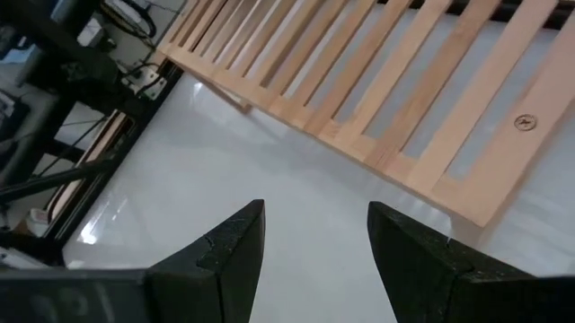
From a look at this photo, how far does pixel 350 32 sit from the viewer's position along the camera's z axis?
221 millimetres

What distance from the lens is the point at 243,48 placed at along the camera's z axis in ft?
0.926

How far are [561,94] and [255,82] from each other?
20.1 centimetres

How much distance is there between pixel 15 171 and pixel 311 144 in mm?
897

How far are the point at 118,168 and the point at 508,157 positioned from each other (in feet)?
2.301

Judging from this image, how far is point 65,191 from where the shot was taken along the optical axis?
0.697 meters

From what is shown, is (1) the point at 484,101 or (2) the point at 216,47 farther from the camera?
(2) the point at 216,47

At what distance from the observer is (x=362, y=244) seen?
333mm

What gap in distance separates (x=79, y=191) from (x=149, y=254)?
303mm

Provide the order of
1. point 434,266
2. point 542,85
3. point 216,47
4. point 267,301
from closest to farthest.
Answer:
1. point 434,266
2. point 542,85
3. point 216,47
4. point 267,301

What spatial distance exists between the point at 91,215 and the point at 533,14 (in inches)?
30.12

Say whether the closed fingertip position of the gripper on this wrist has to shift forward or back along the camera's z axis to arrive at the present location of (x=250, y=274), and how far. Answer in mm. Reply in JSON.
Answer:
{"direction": "back", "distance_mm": 27}

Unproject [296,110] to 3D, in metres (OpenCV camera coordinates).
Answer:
(0.005, -0.040, 0.221)

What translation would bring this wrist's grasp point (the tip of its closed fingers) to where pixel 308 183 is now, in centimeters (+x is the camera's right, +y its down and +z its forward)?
(1.4, 0.8, 28.7)

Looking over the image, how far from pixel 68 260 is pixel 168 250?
1.006ft

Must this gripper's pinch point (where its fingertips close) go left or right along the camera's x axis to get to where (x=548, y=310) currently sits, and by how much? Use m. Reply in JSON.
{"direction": "right", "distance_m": 0.024}

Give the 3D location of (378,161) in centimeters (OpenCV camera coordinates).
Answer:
(5.4, -0.2, 17.7)

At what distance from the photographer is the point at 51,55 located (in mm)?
490

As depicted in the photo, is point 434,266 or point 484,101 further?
point 484,101

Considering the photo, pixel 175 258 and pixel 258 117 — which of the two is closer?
pixel 175 258

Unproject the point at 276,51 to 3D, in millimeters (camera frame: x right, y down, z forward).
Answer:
(-12, -98, 254)

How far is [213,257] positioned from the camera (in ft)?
0.212

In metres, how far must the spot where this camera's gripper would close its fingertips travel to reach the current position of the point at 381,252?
0.027

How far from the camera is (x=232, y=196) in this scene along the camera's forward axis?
1.491ft

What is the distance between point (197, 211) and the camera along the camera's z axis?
1.573ft

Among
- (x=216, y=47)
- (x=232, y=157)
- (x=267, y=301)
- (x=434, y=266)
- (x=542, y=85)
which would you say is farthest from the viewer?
(x=232, y=157)

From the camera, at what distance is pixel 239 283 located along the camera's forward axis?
72 mm
